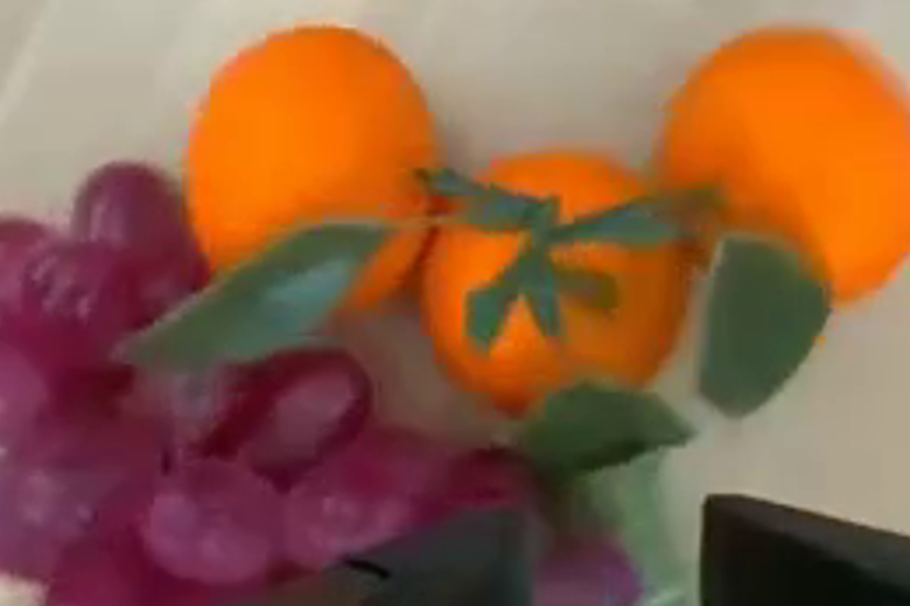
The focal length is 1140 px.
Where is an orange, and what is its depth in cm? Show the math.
Position in the image: (316, 124)
Opposite edges: (188, 168), (425, 106)
Span in pixels = √((425 - 188)² + (168 - 106)²) = 245 px
Actual span ≈ 3.7 cm
Depth = focal length · actual span / span in pixels = 1140 · 3.7 / 245 = 17.2 cm
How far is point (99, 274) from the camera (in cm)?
16.6
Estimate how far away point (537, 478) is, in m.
0.181
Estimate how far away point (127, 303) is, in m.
0.167
